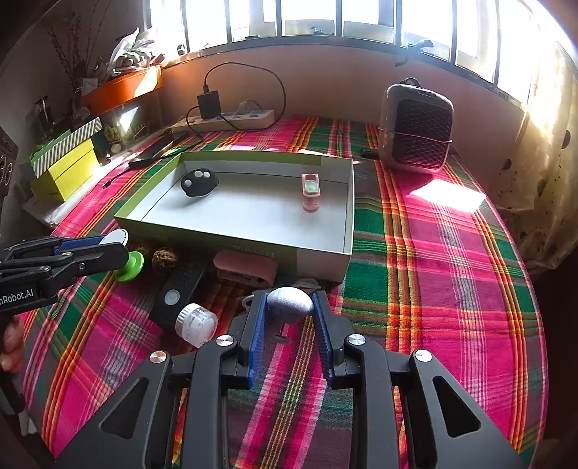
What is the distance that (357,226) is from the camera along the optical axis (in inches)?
8.50

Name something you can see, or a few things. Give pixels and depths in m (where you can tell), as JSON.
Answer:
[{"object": "grey speaker", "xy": [417, 126], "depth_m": 0.235}, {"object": "walnut", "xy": [165, 257], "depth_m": 0.160}, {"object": "clear plastic cap", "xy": [196, 324]}, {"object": "power strip", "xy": [221, 123], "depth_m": 0.431}, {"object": "pink case", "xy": [245, 270], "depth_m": 0.158}, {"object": "black remote", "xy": [179, 294], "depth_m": 0.144}]

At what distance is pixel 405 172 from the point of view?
296mm

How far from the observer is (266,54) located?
1.298 feet

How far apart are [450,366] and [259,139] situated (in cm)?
42.4

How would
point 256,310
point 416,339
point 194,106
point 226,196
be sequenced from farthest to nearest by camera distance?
point 194,106
point 226,196
point 416,339
point 256,310

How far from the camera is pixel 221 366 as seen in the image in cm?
6.7

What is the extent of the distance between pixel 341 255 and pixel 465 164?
443 mm

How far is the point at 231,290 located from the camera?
0.562 ft

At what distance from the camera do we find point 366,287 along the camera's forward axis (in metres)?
0.168

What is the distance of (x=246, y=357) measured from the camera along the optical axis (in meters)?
0.072

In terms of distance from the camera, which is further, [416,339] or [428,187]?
[428,187]

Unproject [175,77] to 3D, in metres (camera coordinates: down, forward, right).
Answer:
(-0.490, 0.464, -0.332)

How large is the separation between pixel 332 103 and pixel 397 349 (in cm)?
52.6

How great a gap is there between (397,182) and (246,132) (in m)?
0.312

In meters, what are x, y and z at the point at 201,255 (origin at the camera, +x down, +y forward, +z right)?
(0.011, 0.168, -0.068)

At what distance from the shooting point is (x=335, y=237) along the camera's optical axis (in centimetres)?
20.4

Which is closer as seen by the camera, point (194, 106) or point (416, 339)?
point (416, 339)
